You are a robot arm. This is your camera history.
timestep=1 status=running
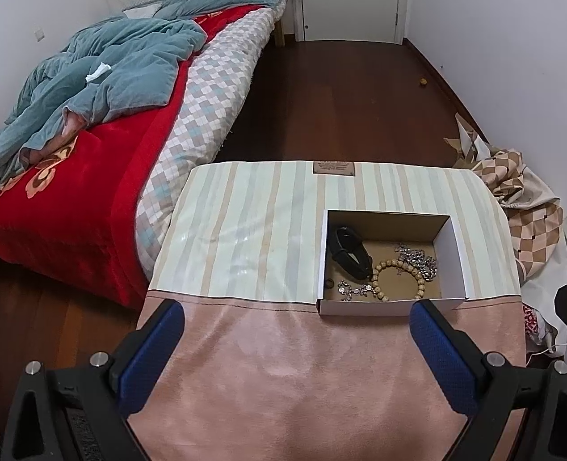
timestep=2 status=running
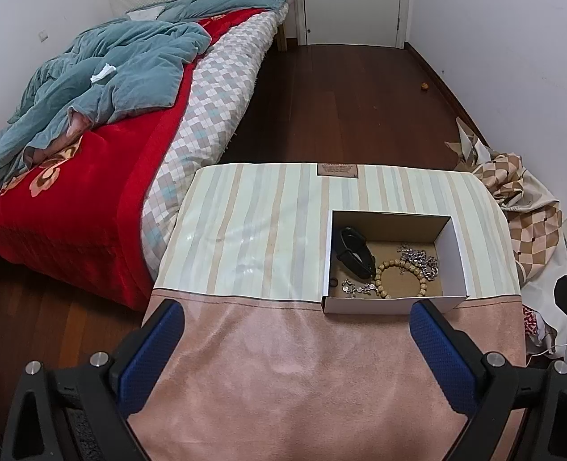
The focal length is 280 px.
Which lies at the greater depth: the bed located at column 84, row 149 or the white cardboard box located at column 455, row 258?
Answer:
bed
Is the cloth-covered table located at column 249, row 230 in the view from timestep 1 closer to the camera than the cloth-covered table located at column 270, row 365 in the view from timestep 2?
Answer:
no
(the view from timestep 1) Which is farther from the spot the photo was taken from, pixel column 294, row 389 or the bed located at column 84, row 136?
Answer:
bed located at column 84, row 136
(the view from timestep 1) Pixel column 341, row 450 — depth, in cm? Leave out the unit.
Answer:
24.1
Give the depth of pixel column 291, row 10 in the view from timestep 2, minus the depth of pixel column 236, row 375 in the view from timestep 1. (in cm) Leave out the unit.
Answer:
134.7
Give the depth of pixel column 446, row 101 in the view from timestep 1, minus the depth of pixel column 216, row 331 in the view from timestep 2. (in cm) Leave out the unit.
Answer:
94.8
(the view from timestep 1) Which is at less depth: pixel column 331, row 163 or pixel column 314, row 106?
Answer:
pixel column 331, row 163
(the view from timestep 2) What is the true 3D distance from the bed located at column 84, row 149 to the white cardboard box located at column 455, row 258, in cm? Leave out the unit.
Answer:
80.6
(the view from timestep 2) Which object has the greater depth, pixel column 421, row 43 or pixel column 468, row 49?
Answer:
pixel column 421, row 43
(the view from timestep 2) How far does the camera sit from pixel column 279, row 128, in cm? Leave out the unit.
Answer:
126.4
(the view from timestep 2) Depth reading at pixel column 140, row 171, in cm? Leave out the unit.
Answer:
45.4
